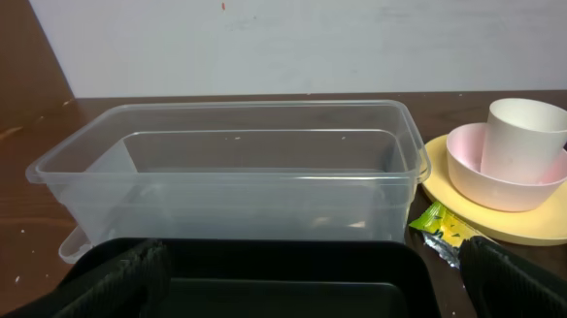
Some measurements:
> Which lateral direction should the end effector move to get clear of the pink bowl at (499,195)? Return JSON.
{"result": "left"}
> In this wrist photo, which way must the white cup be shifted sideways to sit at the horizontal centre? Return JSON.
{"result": "left"}
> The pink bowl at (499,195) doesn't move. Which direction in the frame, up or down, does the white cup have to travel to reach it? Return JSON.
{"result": "down"}
